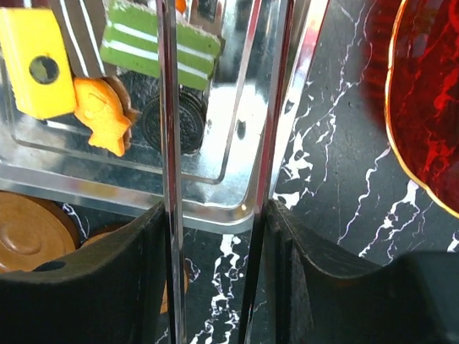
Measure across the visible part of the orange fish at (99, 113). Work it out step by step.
Real span ≈ 6.3 cm
Edge pixels: (82, 79), (122, 155)
Span in the image = √((122 − 82)² + (155 − 79)²) = 86 px
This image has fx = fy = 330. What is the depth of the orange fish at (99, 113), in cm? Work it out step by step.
Depth = focal length × real span ÷ span in the image = 330 × 6.3 ÷ 86 = 24.2 cm
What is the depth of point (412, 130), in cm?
24.0
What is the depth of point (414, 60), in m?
0.22
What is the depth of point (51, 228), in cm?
29.9
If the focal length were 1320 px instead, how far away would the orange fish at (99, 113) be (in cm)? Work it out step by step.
Depth = focal length × real span ÷ span in the image = 1320 × 6.3 ÷ 86 = 96.7 cm
